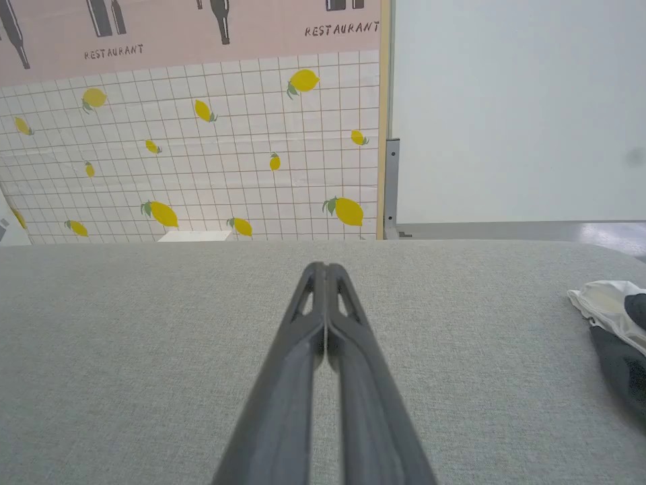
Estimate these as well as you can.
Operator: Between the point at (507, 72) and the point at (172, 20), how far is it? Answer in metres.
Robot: About 0.901 metres apart.
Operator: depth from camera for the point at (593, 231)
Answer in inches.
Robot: Its depth is about 44.1 inches.
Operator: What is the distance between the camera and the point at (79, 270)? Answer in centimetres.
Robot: 44.0 centimetres, roughly.
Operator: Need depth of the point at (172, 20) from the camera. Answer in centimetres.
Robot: It's roughly 79.7 centimetres from the lens.
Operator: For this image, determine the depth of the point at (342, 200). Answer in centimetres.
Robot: Roughly 97.0 centimetres from the viewpoint.
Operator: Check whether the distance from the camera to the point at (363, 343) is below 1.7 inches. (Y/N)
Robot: N.
